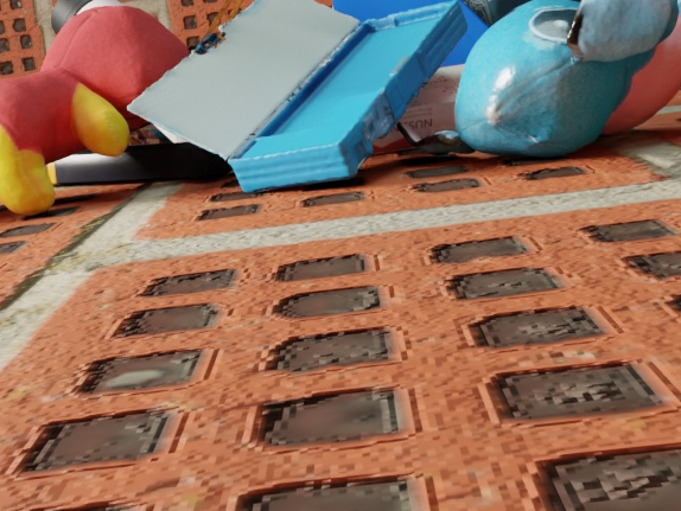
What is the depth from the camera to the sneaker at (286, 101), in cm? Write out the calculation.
Edges: (166, 135), (366, 29)
True size parallel to the image plane ≈ 22.6 cm
Apparent size = √((366 − 166)² + (135 − 29)²) = 226 px
Focal length ≈ 1090 px
Depth = focal length × true size ÷ apparent size = 1090 × 22.6 ÷ 226 = 109.0 cm
